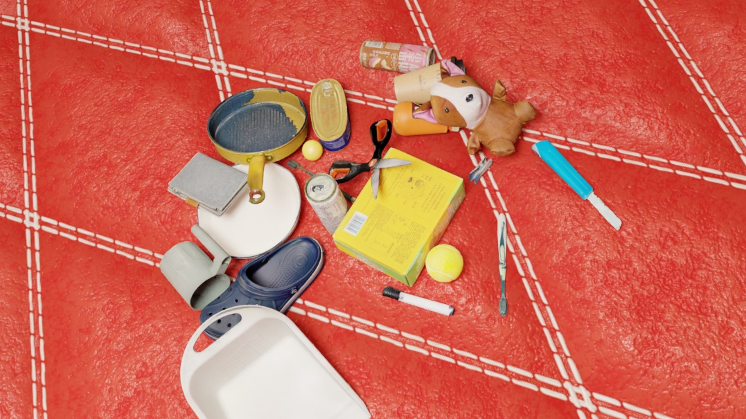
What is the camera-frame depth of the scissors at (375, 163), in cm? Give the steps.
Edges: (334, 180), (391, 123)
Actual span across the line of sight ≈ 14.7 cm
Span in the image = √((391 - 334)² + (180 - 123)²) = 81 px
Focal length ≈ 640 px
Depth = focal length · actual span / span in the image = 640 · 14.7 / 81 = 116.1 cm
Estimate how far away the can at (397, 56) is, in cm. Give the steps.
Edges: (359, 53), (435, 61)
Actual span across the line of sight ≈ 15.7 cm
Span in the image = √((435 - 359)² + (61 - 53)²) = 76 px
Depth = focal length · actual span / span in the image = 640 · 15.7 / 76 = 132.2 cm
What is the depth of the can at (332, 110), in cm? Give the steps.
Edges: (324, 79), (335, 151)
Actual span across the line of sight ≈ 14.6 cm
Span in the image = √((335 - 324)² + (151 - 79)²) = 73 px
Depth = focal length · actual span / span in the image = 640 · 14.6 / 73 = 128.0 cm
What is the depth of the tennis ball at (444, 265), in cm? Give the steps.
Edges: (425, 263), (464, 263)
Actual span across the line of sight ≈ 6.8 cm
Span in the image = 464 - 425 = 39 px
Depth = focal length · actual span / span in the image = 640 · 6.8 / 39 = 111.6 cm
